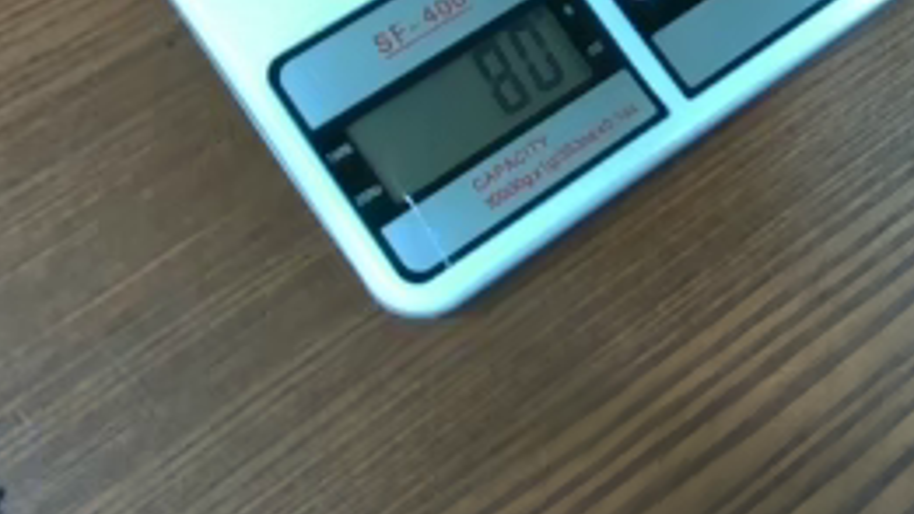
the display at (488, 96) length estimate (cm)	5
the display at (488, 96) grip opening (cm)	2
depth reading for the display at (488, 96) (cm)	24
